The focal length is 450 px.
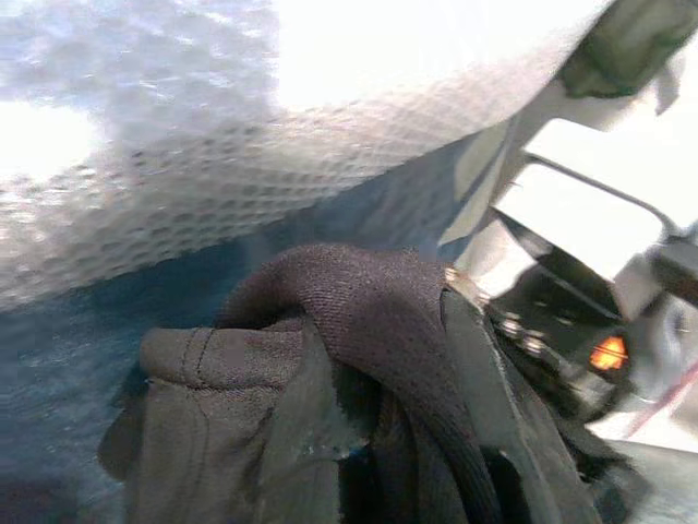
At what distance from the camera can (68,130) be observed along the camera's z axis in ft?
0.35

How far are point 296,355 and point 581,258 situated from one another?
69 mm

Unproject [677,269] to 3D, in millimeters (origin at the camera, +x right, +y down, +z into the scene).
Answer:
(71, 1, 96)

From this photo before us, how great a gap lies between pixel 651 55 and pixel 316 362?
570mm

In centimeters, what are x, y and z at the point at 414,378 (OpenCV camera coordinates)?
(0.9, 1.6, 6.3)

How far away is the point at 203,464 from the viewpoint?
9.4 cm

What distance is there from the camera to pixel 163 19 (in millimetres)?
97

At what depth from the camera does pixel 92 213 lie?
13.3 cm

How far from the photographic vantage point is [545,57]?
0.26m

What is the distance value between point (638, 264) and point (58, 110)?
137mm

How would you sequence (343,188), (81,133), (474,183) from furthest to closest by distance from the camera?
1. (474,183)
2. (343,188)
3. (81,133)

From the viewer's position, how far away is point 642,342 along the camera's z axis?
5.15 inches

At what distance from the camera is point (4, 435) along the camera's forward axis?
0.20m

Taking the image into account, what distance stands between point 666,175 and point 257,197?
0.440 ft

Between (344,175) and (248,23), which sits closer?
(248,23)

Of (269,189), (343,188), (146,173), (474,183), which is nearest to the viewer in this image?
(146,173)

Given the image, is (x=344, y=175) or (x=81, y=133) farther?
(x=344, y=175)

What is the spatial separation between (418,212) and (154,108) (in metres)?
0.22

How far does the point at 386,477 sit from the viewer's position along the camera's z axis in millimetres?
62

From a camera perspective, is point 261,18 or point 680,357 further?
point 680,357

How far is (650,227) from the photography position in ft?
0.32

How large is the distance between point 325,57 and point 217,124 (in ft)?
0.13

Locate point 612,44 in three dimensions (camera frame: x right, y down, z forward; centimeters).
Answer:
(28.3, -23.9, 47.5)
